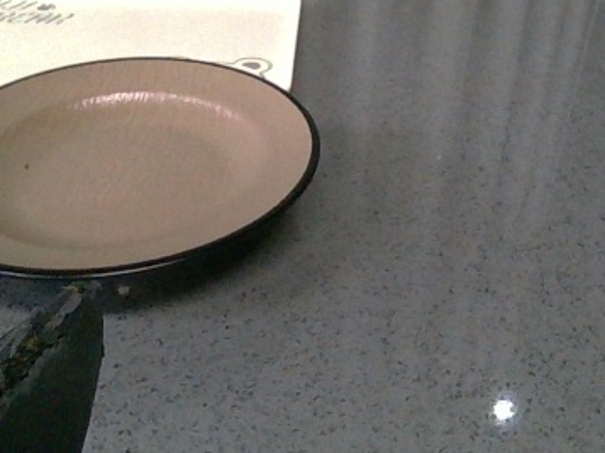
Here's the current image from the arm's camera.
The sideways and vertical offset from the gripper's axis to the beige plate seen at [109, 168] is 131 mm left and 147 mm down.
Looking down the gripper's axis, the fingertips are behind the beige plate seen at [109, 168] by 278 mm.
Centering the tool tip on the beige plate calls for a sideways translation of 131 mm left.
